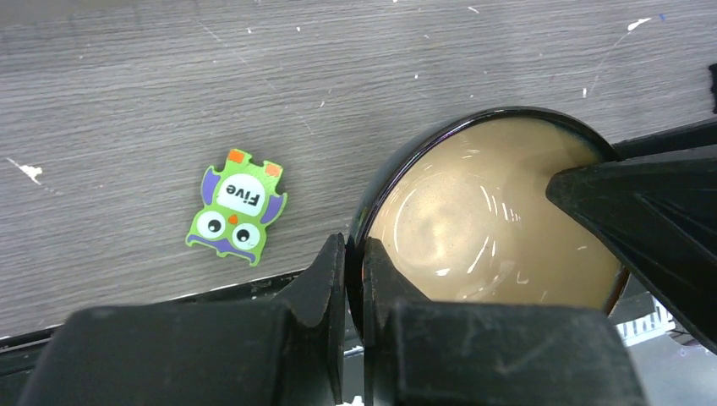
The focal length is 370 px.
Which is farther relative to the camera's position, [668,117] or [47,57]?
[668,117]

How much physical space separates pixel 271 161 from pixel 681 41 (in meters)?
0.397

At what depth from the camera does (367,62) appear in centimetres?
27.5

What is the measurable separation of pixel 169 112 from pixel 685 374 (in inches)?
19.87

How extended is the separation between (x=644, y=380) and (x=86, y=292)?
466mm

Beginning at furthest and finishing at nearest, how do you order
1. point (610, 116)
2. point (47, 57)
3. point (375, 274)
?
point (610, 116) > point (47, 57) > point (375, 274)

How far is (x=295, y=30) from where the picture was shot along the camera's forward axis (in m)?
0.263

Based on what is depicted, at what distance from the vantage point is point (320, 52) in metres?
0.267

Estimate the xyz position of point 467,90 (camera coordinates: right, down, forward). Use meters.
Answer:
(0.089, -0.092, 0.294)

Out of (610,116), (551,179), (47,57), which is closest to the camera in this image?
(551,179)

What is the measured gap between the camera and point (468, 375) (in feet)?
0.100

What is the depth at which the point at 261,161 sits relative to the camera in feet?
0.848

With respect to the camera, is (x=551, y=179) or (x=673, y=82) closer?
(x=551, y=179)

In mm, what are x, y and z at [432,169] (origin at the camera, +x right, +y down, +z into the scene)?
(31, -15, 154)

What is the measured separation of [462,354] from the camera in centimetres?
3.1

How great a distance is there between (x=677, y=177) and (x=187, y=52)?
272 mm

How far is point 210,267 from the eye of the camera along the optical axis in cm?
25.2

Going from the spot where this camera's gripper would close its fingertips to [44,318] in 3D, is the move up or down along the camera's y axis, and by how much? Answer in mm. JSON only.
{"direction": "down", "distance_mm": 54}

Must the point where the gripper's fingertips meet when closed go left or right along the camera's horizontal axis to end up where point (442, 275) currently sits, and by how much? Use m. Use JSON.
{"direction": "right", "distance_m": 0.041}

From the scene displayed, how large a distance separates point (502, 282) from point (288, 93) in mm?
189

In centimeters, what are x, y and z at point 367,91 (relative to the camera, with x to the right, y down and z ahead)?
(0.7, -8.6, 27.5)

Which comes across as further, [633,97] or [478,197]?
[633,97]

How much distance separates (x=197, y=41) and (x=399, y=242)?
0.664 ft

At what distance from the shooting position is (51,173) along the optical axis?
0.754 feet

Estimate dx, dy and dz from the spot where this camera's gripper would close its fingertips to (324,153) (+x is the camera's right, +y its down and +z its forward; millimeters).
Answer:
(-22, -56, 119)

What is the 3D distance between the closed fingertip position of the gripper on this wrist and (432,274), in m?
0.042

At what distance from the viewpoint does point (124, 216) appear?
0.785ft
